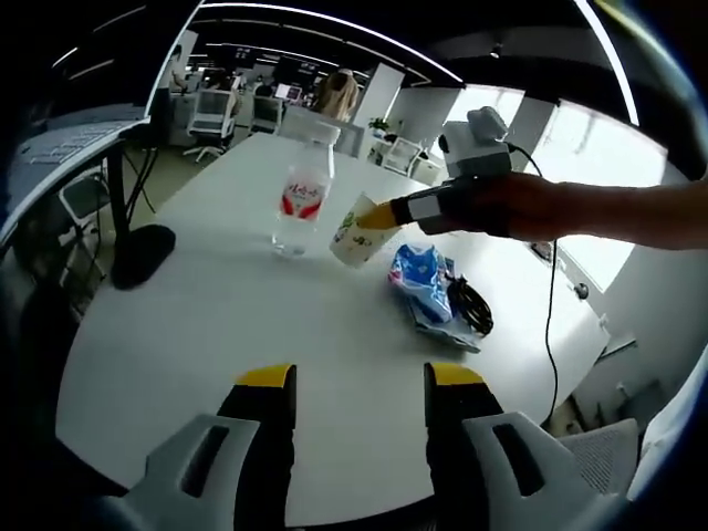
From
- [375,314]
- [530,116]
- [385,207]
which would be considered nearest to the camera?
[385,207]

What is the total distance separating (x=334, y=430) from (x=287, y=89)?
3578mm

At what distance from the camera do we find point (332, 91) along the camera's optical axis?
2080 millimetres

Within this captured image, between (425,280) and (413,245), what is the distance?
18.2 cm

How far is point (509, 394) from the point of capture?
0.245 metres

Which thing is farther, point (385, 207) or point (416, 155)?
point (416, 155)

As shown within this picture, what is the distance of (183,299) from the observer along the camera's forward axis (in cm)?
18.3

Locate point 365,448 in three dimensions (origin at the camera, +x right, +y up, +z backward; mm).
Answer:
(4, -152, -148)

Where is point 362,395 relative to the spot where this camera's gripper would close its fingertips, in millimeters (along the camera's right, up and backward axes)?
(4, -70, -66)

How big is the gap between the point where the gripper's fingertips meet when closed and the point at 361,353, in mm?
112

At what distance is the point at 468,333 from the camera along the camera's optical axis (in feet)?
1.014

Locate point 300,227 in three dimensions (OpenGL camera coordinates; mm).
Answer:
(-73, 44, -273)

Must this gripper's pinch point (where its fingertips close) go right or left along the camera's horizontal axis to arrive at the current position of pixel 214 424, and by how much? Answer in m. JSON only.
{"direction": "left", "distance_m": 0.045}

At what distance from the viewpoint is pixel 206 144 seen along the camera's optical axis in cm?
211.0

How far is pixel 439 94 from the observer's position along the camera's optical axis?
391.0cm

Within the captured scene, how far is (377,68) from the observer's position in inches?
163.46

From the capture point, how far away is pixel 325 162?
0.241m

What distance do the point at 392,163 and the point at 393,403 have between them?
342.7 cm

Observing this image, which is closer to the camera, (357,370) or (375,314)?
(357,370)

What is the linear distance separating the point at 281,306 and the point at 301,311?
0.022 meters

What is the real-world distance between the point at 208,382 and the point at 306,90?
3520mm

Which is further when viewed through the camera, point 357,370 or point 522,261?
point 522,261

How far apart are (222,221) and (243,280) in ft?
0.413

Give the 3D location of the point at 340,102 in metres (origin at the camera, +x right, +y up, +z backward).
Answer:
(-0.238, 1.821, -2.180)

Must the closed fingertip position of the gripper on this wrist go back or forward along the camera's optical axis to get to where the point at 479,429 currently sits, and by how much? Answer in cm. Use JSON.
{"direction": "back", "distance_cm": 7.5}

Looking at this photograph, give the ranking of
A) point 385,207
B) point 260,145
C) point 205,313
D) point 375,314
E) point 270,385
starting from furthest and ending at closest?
1. point 260,145
2. point 375,314
3. point 385,207
4. point 205,313
5. point 270,385

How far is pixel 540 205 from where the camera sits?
168 millimetres
